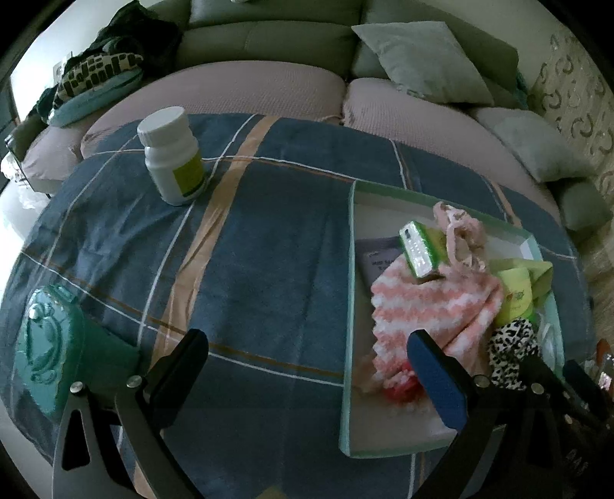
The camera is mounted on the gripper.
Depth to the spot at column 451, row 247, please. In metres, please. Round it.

0.15 metres

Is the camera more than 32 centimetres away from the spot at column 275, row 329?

No

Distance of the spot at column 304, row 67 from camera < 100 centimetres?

Yes

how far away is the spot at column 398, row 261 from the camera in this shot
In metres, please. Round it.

0.18 metres

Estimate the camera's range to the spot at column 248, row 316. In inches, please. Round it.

7 inches

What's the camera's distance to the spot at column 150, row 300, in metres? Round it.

0.17 metres

